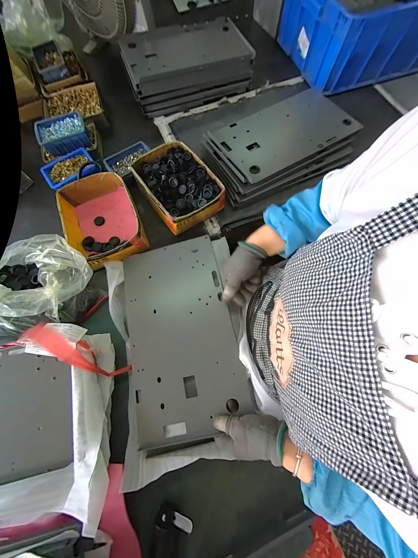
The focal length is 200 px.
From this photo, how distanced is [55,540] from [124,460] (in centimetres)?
14.4

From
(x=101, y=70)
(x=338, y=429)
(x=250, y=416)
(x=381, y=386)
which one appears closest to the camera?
(x=381, y=386)

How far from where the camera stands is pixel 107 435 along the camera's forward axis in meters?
0.395

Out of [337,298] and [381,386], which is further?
[337,298]

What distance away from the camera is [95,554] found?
1.111 feet

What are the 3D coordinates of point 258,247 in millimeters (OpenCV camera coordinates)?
(101, -65, 406)

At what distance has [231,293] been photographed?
16.42 inches

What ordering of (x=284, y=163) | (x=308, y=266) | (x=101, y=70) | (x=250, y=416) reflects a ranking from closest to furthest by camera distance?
(x=308, y=266)
(x=250, y=416)
(x=284, y=163)
(x=101, y=70)

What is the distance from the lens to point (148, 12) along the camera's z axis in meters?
0.735

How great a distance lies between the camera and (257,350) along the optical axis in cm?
38.6

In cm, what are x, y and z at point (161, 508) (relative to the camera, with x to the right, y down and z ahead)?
(-9.0, 43.3, 37.5)

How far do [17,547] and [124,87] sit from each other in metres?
1.659

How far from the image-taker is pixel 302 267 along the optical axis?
0.244m

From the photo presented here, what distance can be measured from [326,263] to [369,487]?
7.38 inches

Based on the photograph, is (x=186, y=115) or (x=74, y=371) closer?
(x=74, y=371)

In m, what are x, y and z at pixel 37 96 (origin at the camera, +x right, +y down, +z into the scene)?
(-0.669, -0.709, 0.773)

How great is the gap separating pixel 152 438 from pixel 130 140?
93.5cm

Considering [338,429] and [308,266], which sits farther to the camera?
[308,266]

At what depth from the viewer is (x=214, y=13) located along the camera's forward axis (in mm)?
1129

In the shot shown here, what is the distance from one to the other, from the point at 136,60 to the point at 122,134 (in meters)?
0.251

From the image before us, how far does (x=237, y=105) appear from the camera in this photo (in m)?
0.771

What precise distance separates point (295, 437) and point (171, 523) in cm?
33.2

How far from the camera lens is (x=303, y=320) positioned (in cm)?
22.3
